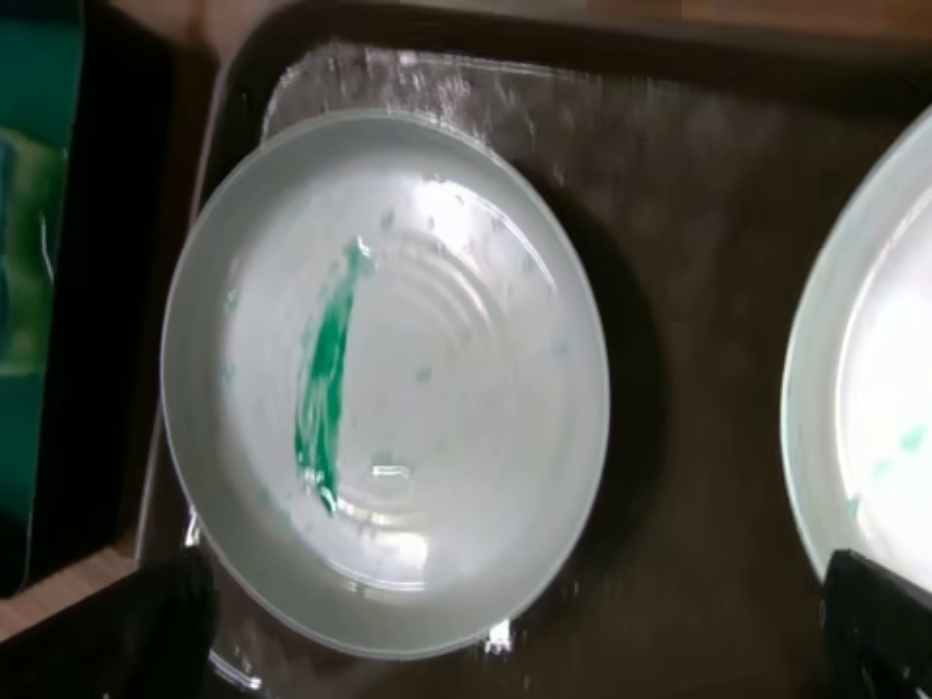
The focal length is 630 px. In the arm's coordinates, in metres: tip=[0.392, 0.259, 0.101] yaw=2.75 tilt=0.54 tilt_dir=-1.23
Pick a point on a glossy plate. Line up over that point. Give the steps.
Glossy plate: pixel (389, 391)
Where the gripper would land: (651, 448)
Error right in the picture ≈ -0.096 m
Error up in the picture ≈ 0.012 m
Picture right, in the arm's axes = (cos(yaw), sin(yaw)) = (cos(2.75), sin(2.75)) = (-0.924, 0.382)
Picture up, in the arm's axes = (-sin(yaw), cos(yaw)) = (-0.382, -0.924)
Move = error right × picture right + error up × picture up = -0.096 × (-0.924, 0.382) + 0.012 × (-0.382, -0.924) = (0.084, -0.048) m
New position = tip + move = (0.392, 0.259) + (0.084, -0.048) = (0.476, 0.211) m
Distance to move = √(0.084² + (-0.048)²) = 0.097 m
Lined up before moving (within 0.02 m)? 0.097 ≥ 0.02, so no
